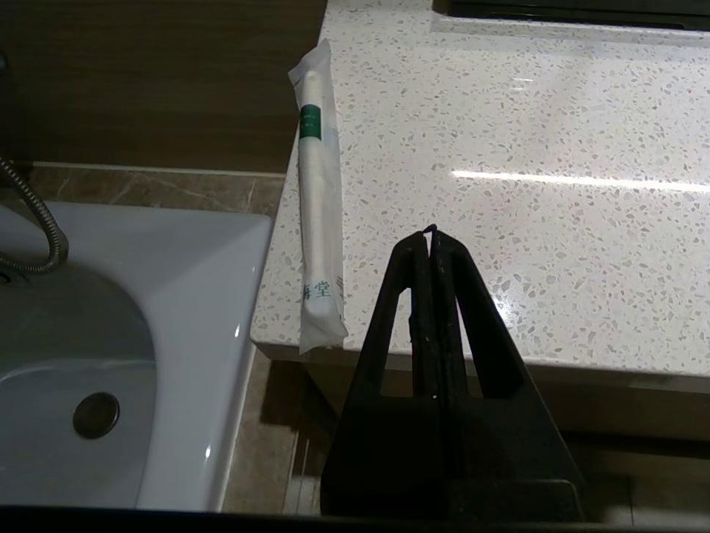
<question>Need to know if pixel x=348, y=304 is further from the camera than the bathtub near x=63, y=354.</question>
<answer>no</answer>
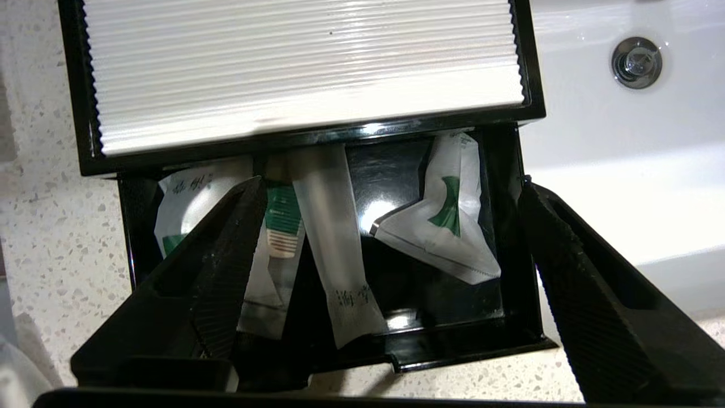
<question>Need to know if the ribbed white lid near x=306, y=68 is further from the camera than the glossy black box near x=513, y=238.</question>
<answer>no</answer>
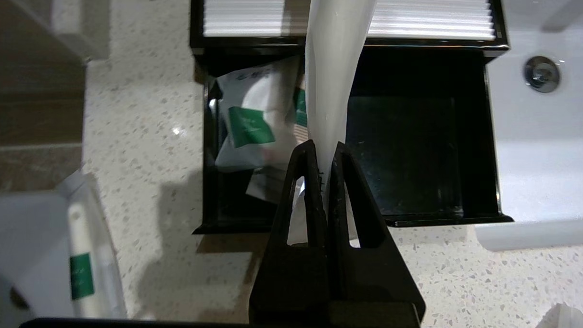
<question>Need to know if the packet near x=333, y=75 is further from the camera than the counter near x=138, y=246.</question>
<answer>no</answer>
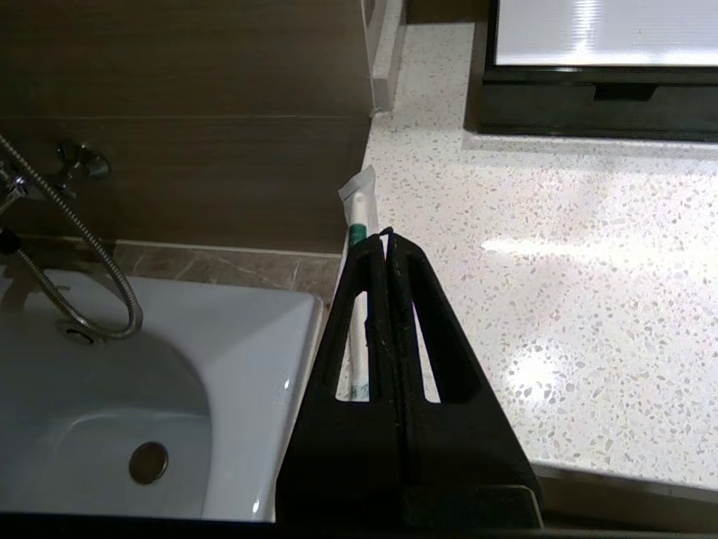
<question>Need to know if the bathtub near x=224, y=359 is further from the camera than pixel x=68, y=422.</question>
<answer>no</answer>
